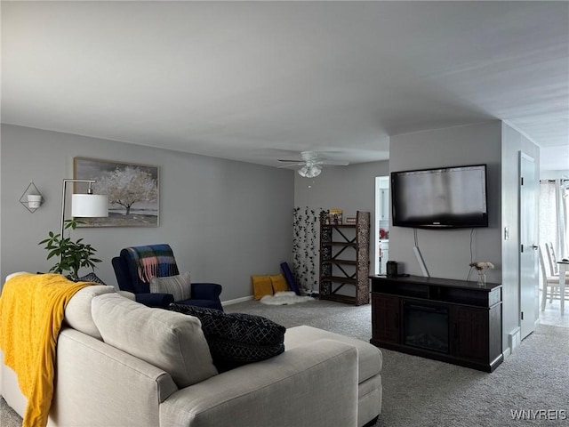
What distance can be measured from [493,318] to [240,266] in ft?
13.2

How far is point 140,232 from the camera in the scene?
17.6 feet

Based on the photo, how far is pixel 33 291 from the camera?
98.8 inches

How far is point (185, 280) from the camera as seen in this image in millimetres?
4762

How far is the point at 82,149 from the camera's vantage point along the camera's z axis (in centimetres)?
480

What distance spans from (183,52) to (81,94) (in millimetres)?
1327

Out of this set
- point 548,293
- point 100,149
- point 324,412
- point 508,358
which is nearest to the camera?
point 324,412

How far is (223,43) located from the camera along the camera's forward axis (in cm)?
231

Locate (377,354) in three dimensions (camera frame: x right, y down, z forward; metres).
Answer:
(0.65, 0.98, 2.81)

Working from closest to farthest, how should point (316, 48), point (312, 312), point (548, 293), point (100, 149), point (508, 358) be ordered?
point (316, 48) < point (508, 358) < point (100, 149) < point (312, 312) < point (548, 293)

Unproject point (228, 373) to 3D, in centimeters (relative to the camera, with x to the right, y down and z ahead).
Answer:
(-25, 71, 181)

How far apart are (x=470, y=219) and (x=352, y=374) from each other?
2531 millimetres

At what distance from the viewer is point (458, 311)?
387 centimetres

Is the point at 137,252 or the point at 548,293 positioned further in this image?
the point at 548,293

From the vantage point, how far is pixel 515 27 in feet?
6.82

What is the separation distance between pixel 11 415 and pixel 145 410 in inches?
70.6

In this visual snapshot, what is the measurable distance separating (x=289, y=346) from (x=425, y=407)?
1.16m

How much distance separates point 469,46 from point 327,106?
4.75 feet

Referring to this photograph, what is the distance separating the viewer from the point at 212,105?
3.57 metres

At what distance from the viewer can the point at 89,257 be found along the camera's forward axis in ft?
15.6

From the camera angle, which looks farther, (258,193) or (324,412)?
(258,193)

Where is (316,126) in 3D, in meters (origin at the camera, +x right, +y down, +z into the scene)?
(0.35, -0.94, 4.38)
